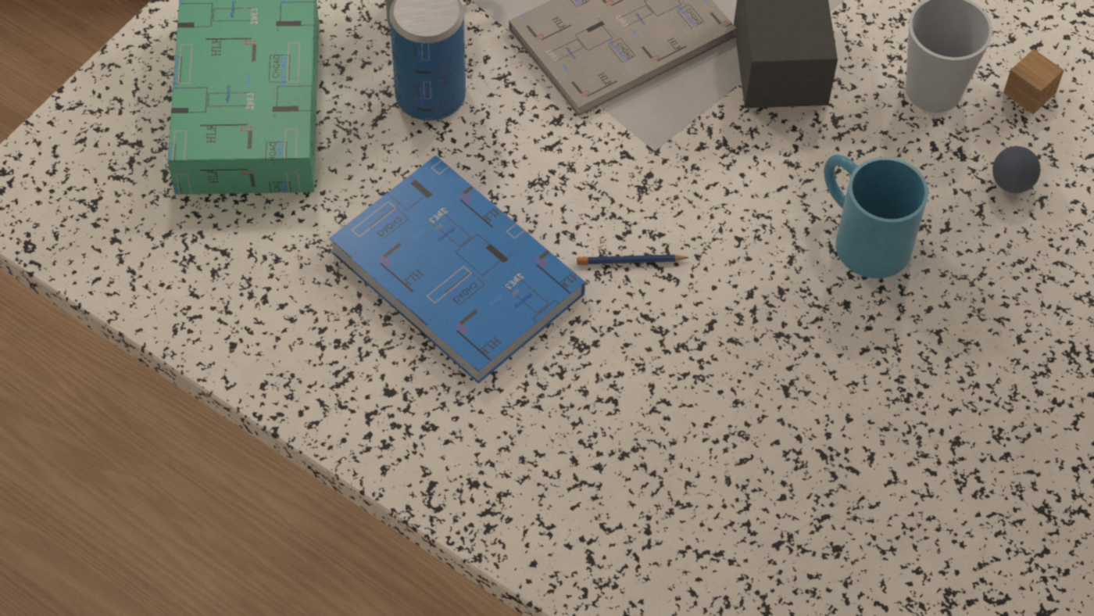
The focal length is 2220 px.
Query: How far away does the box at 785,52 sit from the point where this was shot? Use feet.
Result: 6.6 feet
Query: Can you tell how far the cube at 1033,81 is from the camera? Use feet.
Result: 6.7 feet
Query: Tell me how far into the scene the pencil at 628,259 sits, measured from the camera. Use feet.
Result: 6.4 feet
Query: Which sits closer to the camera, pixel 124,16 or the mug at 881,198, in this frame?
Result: the mug at 881,198
